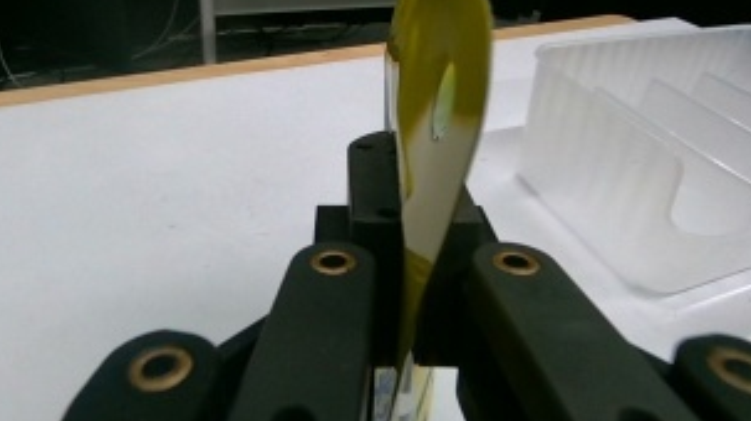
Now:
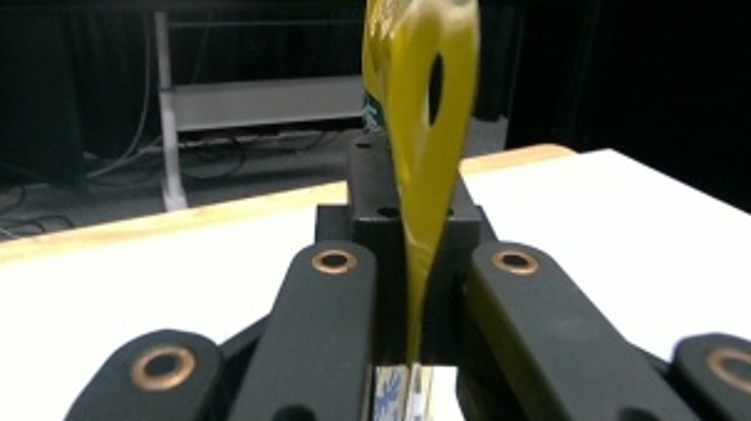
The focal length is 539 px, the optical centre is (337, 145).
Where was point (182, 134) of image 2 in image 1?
[218, 19]
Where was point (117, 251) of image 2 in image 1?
[283, 73]
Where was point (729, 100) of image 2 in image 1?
out of view
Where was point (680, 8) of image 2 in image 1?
out of view
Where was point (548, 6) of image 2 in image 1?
out of view
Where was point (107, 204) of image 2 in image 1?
hidden
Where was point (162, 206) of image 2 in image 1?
hidden
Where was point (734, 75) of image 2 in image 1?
out of view
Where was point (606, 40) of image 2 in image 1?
out of view
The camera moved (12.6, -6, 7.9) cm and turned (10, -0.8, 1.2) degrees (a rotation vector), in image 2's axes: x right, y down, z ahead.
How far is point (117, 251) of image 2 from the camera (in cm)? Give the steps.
In image 1: (283, 73)
Lens distortion: small
Corrected for the turn = (283, 73) rotated by (-10, 0.8, -1.2) degrees = (290, 169)
Disparity in x = 290 - 117 = 173 px
Pixels from centre = 290 - 337 = -47 px
Depth = (focal length * move right - pixels from centre * move ahead) / disparity = (539 * 12.6 - (-47) * 7.9) / 173 = (6791.4 - (-371.3)) / 173 = 7162.7 / 173 = 41.4 cm
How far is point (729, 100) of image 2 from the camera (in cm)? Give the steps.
In image 1: out of view, so can't triangulate
Depth: about 110.7 cm
